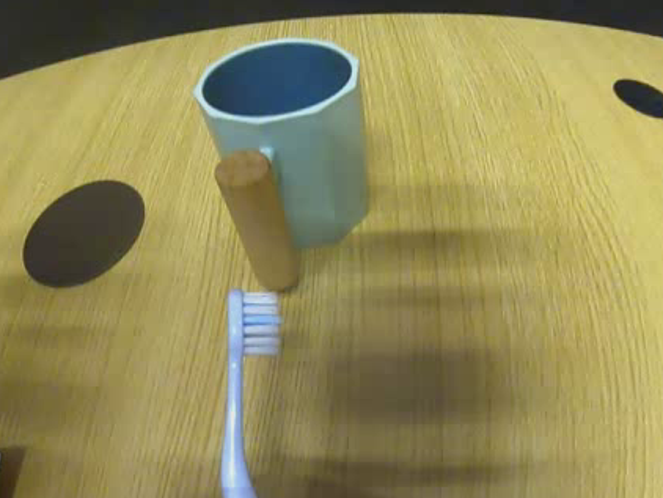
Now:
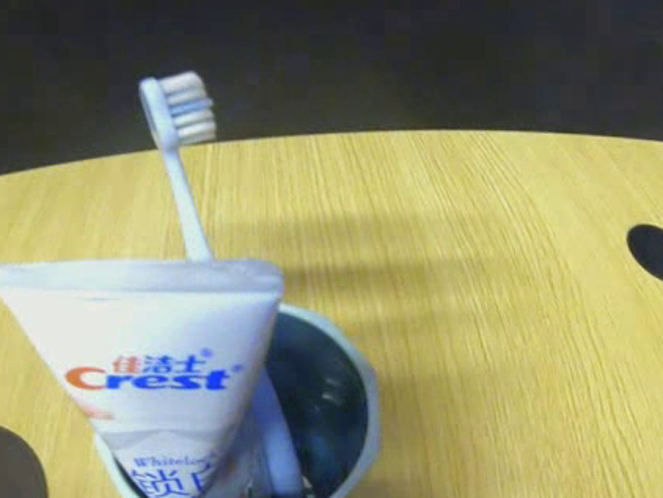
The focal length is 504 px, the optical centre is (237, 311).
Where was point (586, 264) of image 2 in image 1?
[576, 101]
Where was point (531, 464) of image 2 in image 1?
[518, 212]
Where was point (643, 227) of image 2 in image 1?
[630, 81]
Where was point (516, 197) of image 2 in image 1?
[518, 57]
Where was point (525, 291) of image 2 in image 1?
[518, 110]
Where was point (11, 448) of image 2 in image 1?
[120, 192]
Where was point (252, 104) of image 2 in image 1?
out of view
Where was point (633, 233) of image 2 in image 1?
[620, 83]
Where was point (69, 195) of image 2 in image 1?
[175, 55]
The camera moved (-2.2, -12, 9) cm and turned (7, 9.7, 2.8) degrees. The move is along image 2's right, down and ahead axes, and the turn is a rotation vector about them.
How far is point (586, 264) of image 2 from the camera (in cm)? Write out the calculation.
In image 1: (576, 101)
Lens distortion: too large to triangulate
Depth by eye ~ 25.6 cm
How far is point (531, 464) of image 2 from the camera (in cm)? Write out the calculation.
In image 1: (518, 212)
Lens distortion: too large to triangulate
Depth by eye ~ 19.7 cm
